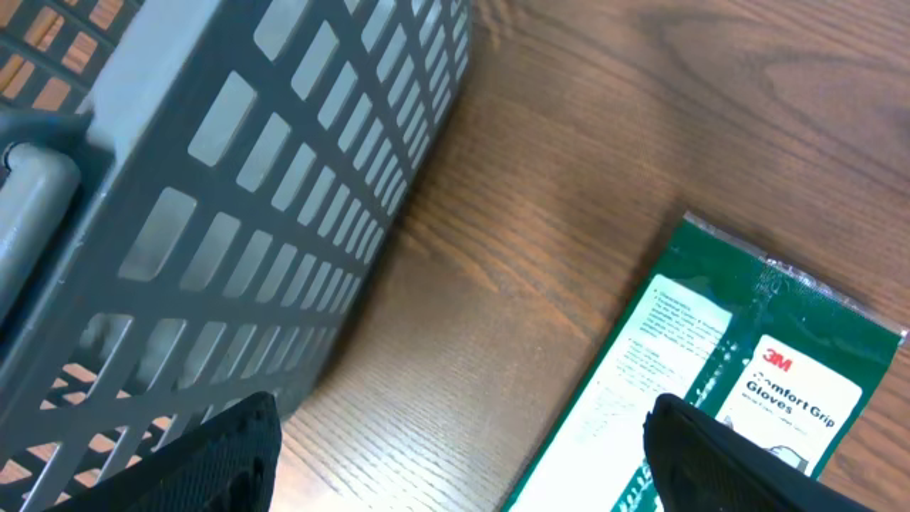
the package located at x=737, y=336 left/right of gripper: right
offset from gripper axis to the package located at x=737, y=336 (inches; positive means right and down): [6.7, 3.7]
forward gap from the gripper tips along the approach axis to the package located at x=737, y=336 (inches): 6.2
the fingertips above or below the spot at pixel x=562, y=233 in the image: below
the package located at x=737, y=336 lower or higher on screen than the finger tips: higher
